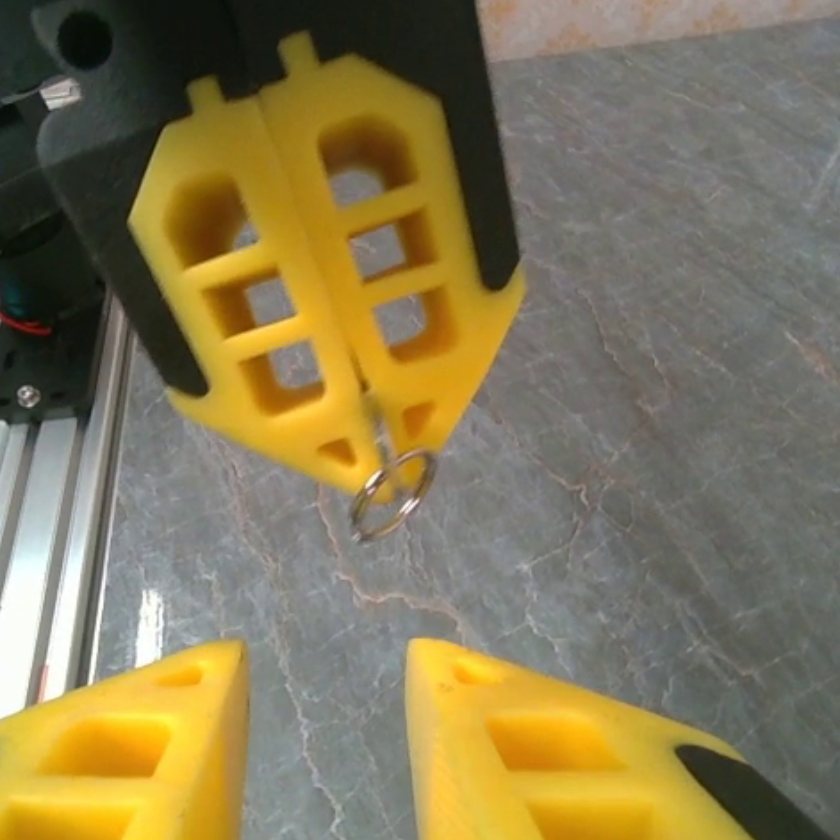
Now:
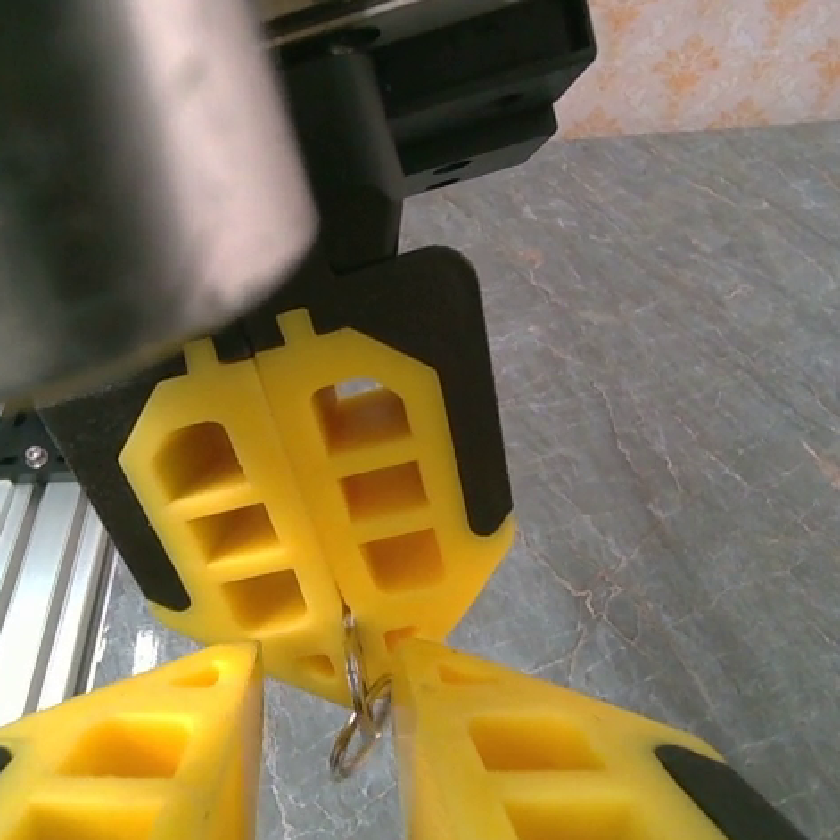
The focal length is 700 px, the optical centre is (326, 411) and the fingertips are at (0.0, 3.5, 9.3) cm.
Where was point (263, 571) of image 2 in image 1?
[280, 344]
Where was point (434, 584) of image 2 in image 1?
[447, 352]
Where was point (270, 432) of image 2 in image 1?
[279, 182]
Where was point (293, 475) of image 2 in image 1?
[304, 231]
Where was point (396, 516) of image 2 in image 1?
[408, 273]
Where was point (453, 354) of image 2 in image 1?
[457, 76]
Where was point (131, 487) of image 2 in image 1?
[141, 254]
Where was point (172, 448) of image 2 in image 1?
[181, 207]
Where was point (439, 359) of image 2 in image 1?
[443, 84]
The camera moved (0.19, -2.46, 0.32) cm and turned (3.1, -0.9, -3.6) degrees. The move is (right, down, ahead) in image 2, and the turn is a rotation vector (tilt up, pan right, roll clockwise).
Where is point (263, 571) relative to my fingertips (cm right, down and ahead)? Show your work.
In image 1: (280, 344)
Lens distortion: small
Corrected for the turn = (280, 344) rotated by (-3.1, 0.9, 3.6) degrees = (294, 380)
Parallax in y = 380 - 571 = -191 px
Pixels from centre = 380 - 411 = -31 px
Depth = (focal length * move down - pixels from centre * move ahead) / parallax = (700 * (-2.46) - (-31) * 0.32) / (-191) = (-1722 - (-9.92)) / (-191) = -1712.08 / (-191) = 9.0 cm
Right of the camera = (x - centre x) * depth / focal length = (263 - 326) * 9.0 / 700 = -0.8 cm
Down from the camera = (y - centre y) * depth / focal length = (571 - 411) * 9.0 / 700 = 2.1 cm
From the fingertips = (right, down, depth) - fingertips = (-0.8, 2.1, 9.0) - (0.0, 3.5, 9.3) = (-0.8, -1.4, -0.3) cm
If I closed now, would that point be between the fingertips? maybe
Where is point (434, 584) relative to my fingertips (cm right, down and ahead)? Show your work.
In image 1: (447, 352)
Lens distortion: small
Corrected for the turn = (447, 352) rotated by (-3.1, 0.9, 3.6) degrees = (460, 398)
Parallax in y = 398 - 584 = -186 px
Pixels from centre = 398 - 411 = -13 px
Depth = (focal length * move down - pixels from centre * move ahead) / parallax = (700 * (-2.46) - (-13) * 0.32) / (-186) = (-1722 - (-4.16)) / (-186) = -1717.84 / (-186) = 9.2 cm
Right of the camera = (x - centre x) * depth / focal length = (434 - 326) * 9.2 / 700 = 1.4 cm
Down from the camera = (y - centre y) * depth / focal length = (584 - 411) * 9.2 / 700 = 2.3 cm
From the fingertips = (right, down, depth) - fingertips = (1.4, 2.3, 9.2) - (0.0, 3.5, 9.3) = (1.4, -1.2, -0.1) cm
If I closed now, would that point be between the fingertips? maybe
